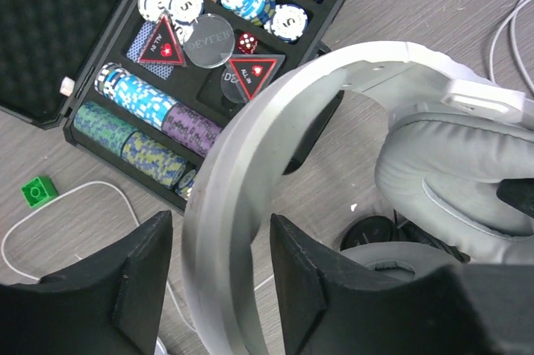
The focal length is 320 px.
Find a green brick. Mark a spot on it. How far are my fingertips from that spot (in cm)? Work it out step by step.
Where the fingertips would meet: at (220, 218), depth: about 14.9 cm
Green brick: at (39, 192), depth: about 42.4 cm
Ahead = object depth - fingertip depth = 42.4 - 14.9 = 27.5 cm
Right of the fingertips: about -24.3 cm
Down from the fingertips: about -0.1 cm
Straight-line distance = sqrt(ahead^2 + right^2 + down^2) = sqrt(27.5^2 + (-24.3)^2 + (-0.1)^2) = 36.7 cm
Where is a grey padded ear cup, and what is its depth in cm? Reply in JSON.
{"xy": [450, 154], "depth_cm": 14.1}
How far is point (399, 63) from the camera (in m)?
0.133
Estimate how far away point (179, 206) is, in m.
0.370
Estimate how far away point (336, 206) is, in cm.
39.7
